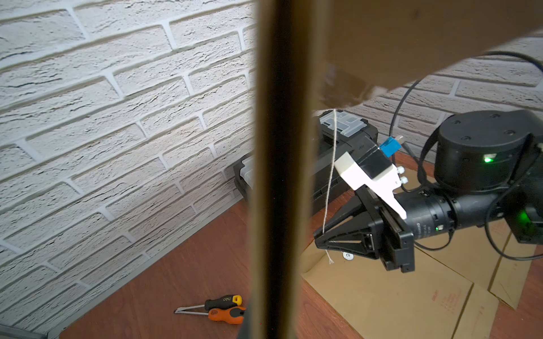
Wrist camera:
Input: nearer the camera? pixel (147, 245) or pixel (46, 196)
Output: Pixel (46, 196).
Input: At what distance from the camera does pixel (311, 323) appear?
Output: Roughly 40.2 centimeters.
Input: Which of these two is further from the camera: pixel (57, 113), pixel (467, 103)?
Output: Pixel (467, 103).
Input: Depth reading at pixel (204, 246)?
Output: Roughly 57.5 centimeters.
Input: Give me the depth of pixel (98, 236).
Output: Roughly 46.9 centimeters.
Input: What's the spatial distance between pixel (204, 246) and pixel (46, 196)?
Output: Roughly 35.6 centimeters.
